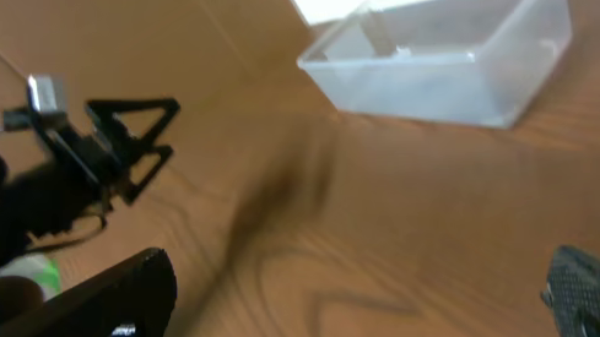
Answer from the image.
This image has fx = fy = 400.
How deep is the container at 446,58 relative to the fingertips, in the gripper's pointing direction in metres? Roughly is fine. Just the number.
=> 0.28
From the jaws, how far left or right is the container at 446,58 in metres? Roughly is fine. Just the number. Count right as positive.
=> 0.08
